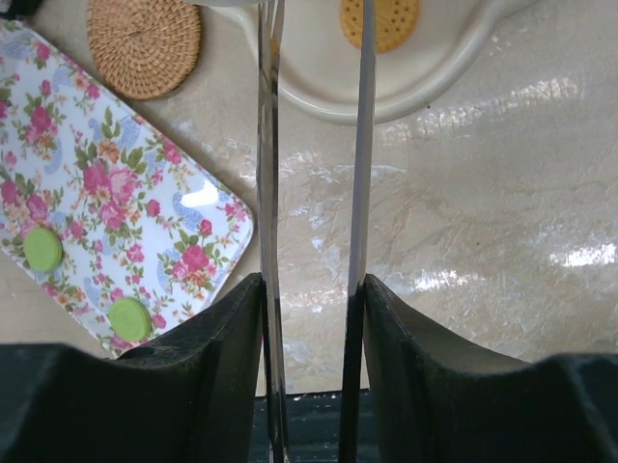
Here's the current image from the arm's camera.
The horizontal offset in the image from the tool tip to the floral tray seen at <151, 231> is 14.5 centimetres left.
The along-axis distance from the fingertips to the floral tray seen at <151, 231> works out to 13.6 centimetres.
